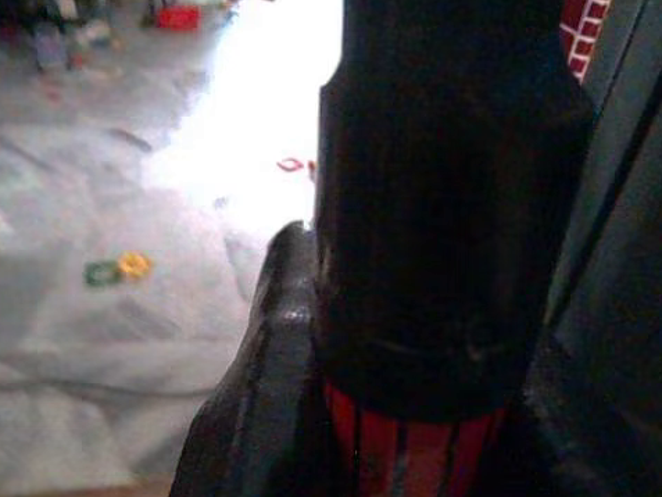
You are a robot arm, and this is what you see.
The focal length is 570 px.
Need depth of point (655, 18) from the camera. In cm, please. It's 58.2 centimeters away.
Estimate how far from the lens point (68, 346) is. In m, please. Depth: 1.038 meters.
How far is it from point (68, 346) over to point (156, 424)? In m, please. About 0.247 meters, straight-line.
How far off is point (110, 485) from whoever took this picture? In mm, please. The camera is 841 millimeters from point (110, 485).
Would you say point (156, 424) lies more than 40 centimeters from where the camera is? yes
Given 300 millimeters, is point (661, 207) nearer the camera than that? no
